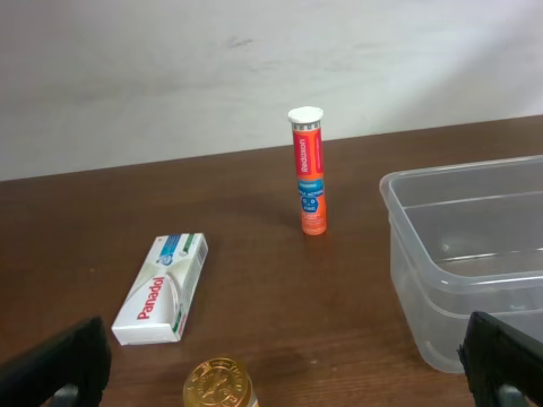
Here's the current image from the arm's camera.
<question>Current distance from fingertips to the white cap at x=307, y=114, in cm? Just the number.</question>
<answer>27.3</answer>
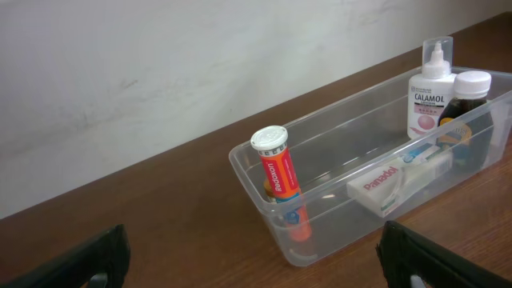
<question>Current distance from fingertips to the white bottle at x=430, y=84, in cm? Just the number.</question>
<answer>33.8</answer>
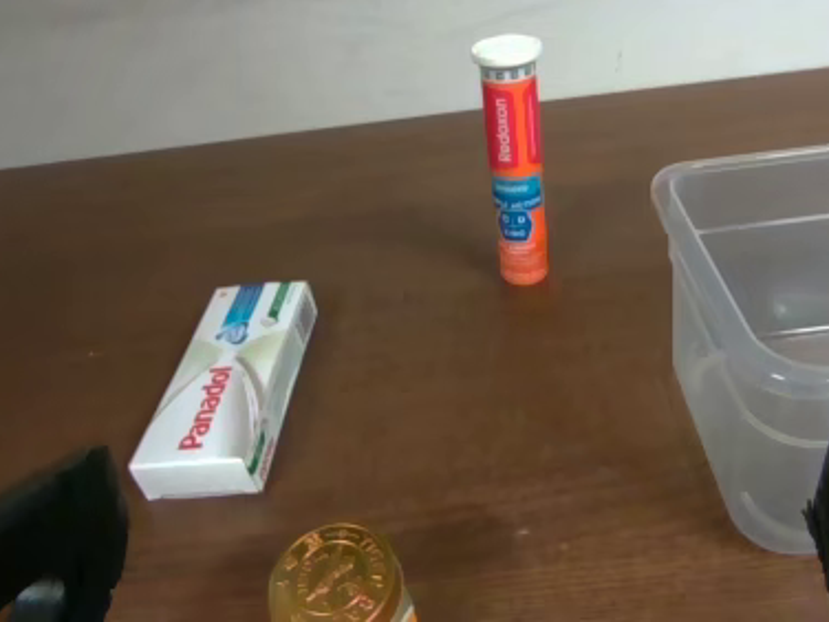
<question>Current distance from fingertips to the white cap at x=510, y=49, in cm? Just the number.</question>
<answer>27.3</answer>
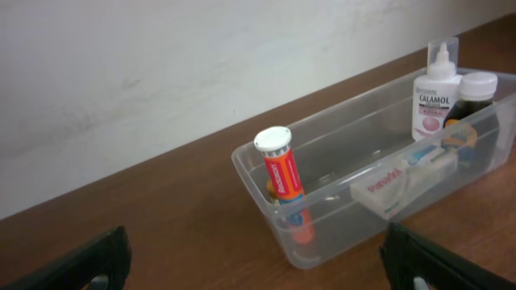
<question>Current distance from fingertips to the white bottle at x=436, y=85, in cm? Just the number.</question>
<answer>33.8</answer>
